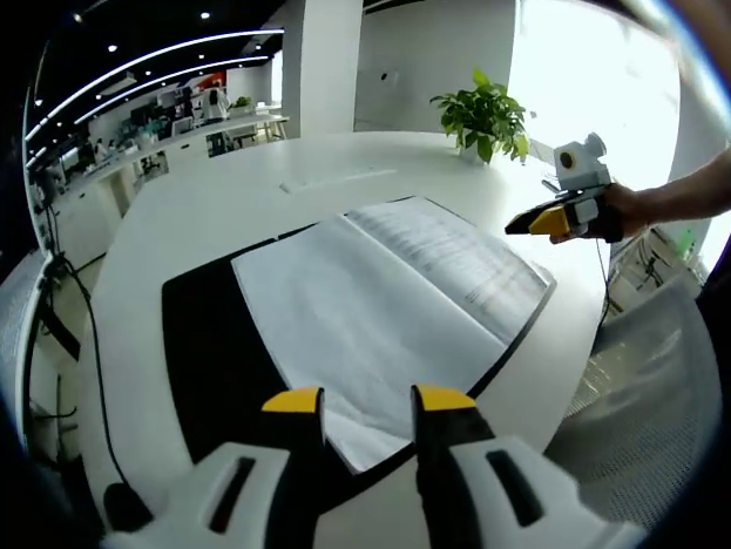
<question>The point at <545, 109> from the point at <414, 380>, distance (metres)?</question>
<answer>2.68 meters</answer>
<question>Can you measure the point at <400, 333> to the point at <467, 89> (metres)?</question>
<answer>2.88 meters</answer>
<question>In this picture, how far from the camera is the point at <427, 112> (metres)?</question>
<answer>2.45 meters</answer>
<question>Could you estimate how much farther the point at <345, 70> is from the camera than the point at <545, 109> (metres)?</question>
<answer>0.71 meters</answer>
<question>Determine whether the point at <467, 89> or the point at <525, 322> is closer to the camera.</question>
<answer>The point at <525, 322></answer>
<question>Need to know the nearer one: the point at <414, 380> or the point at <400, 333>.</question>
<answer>The point at <414, 380></answer>
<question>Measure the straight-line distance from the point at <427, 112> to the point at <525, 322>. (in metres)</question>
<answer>3.04 meters</answer>
